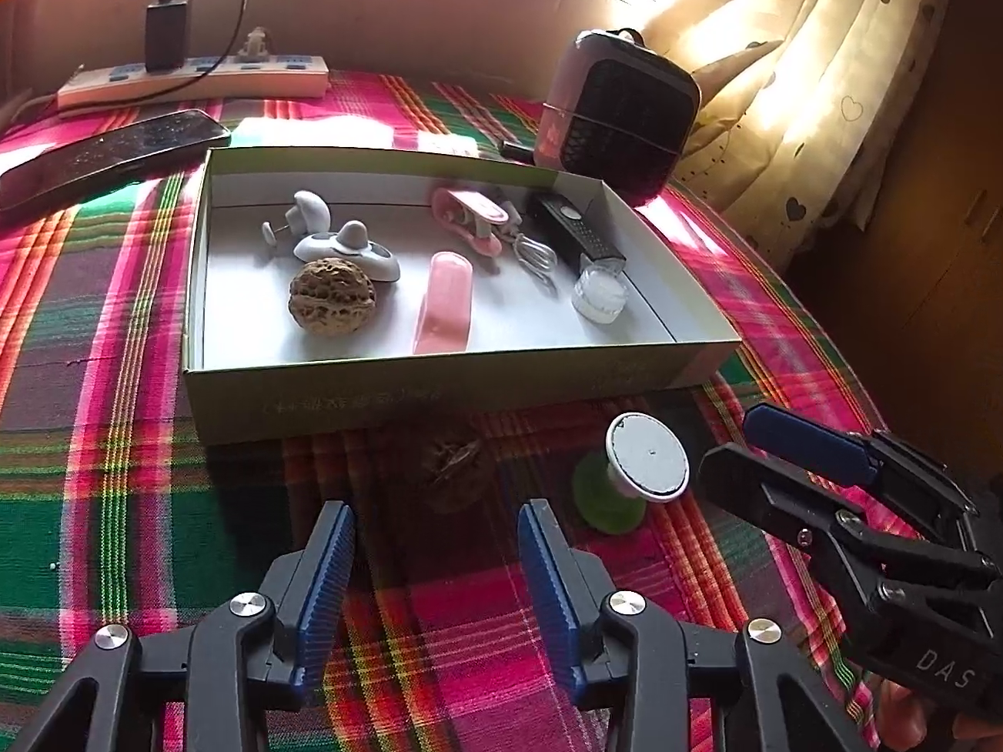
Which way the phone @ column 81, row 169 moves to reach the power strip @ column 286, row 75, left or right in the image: right.
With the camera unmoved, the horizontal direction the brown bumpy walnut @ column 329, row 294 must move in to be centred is right.
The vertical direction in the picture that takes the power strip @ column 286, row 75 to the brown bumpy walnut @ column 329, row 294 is down.
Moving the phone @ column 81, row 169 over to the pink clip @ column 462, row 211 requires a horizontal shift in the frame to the right.
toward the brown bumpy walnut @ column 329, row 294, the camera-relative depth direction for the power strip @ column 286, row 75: closer
